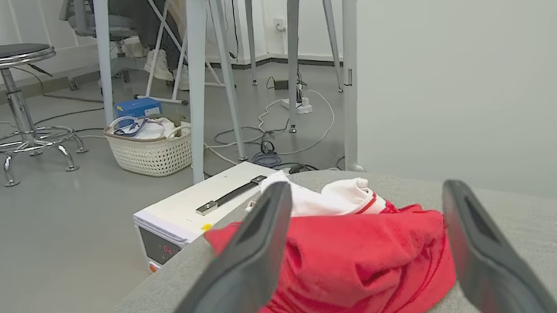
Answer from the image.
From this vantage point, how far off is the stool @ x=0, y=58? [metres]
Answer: 1.426 metres
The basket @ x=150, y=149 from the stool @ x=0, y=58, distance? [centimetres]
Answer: 57.1 centimetres
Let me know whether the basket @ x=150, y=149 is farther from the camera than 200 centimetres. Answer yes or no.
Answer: no
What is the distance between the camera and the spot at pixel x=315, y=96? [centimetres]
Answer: 240.3 centimetres
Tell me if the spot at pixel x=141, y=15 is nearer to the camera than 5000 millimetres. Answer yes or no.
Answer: yes
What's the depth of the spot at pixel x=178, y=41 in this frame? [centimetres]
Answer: 253.7 centimetres
